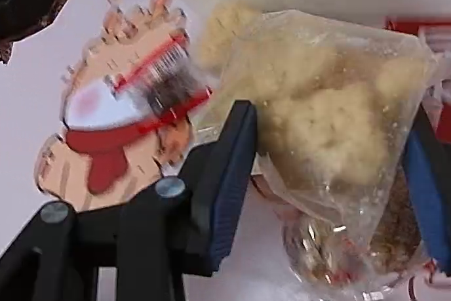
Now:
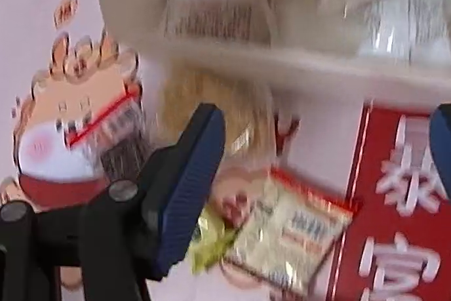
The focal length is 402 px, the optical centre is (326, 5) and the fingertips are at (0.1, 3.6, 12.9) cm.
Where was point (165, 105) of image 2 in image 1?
[207, 37]
